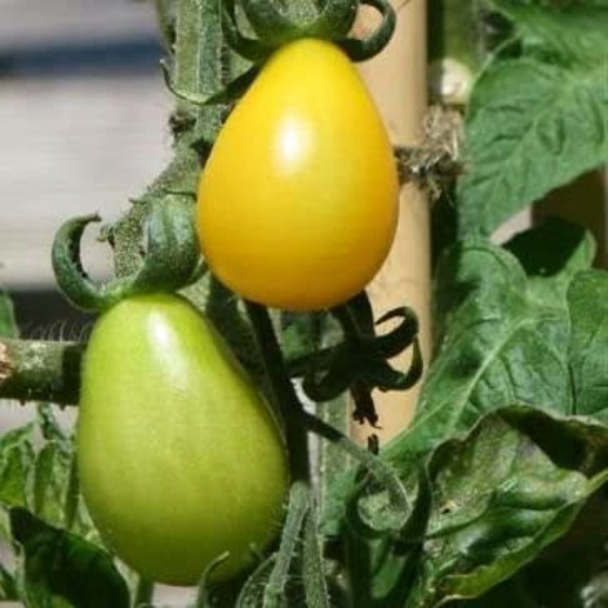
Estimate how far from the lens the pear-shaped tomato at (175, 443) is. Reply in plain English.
In this image, the depth of the pear-shaped tomato at (175, 443) is roughly 0.486 m.
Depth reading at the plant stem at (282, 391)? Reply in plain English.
The picture puts the plant stem at (282, 391) at a depth of 0.501 m.
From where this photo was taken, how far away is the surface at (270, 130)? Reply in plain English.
The surface at (270, 130) appears at a camera distance of 0.478 m.
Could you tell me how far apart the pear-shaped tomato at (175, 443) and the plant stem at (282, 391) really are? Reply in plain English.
The distance separating the pear-shaped tomato at (175, 443) and the plant stem at (282, 391) is roughly 0.023 m.
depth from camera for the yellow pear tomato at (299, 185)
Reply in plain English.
The yellow pear tomato at (299, 185) is at a depth of 0.474 m.
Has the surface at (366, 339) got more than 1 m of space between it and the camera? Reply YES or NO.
NO
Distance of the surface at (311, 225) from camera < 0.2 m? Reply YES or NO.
NO
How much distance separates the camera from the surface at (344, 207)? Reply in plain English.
The surface at (344, 207) lies at roughly 0.474 m from the camera.
